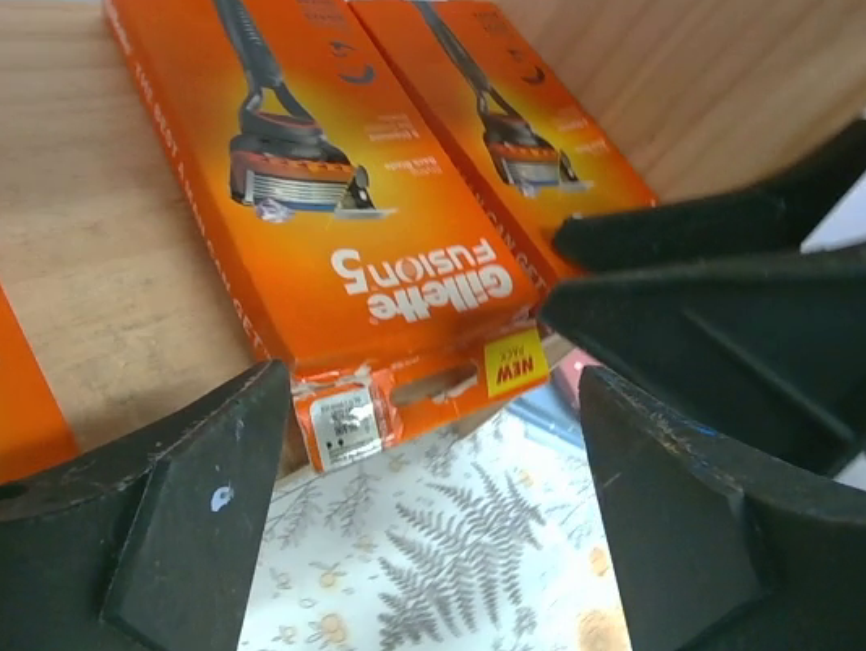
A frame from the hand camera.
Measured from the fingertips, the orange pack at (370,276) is 64 millimeters away.
